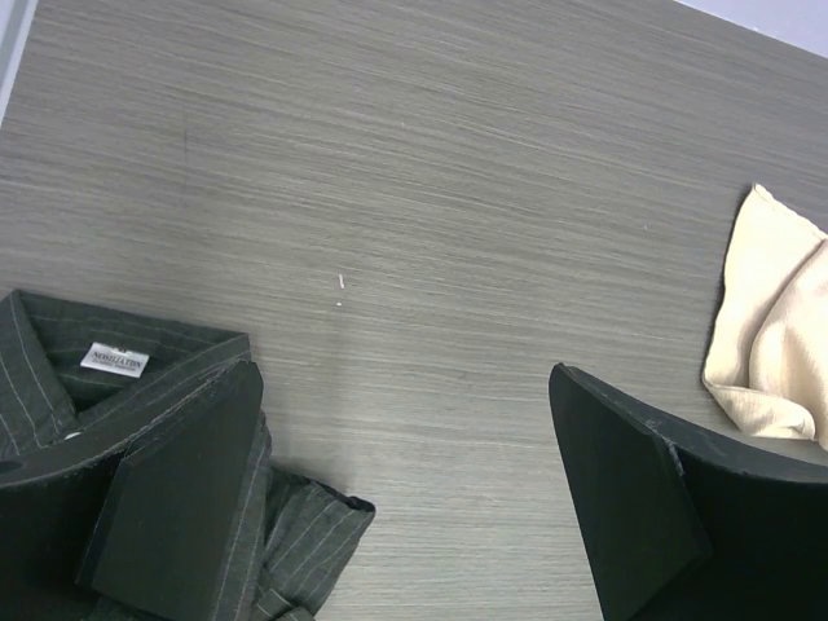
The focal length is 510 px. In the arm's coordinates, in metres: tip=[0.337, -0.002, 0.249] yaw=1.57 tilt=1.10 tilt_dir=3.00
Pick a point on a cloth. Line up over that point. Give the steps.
Cloth: pixel (298, 529)
Spot straight below the gripper: (321, 402)
Gap right in the image ~ -0.016 m
Gap up in the image ~ -0.076 m
Image right, in the arm's axes = (cos(yaw), sin(yaw)) = (cos(1.57), sin(1.57)) = (0.001, 1.000)
Image up, in the arm's axes = (-sin(yaw), cos(yaw)) = (-1.000, 0.001)
Move = gap right * image right + gap up * image up = -0.016 * (0.001, 1.000) + (-0.076) * (-1.000, 0.001) = (0.076, -0.016) m
Goal = tip + move = (0.337, -0.002) + (0.076, -0.016) = (0.413, -0.018) m
Distance to move = sqrt(0.076**2 + (-0.016)**2) = 0.078 m
Lined up before the move (within 0.02 m)? 0.078 >= 0.02, so no
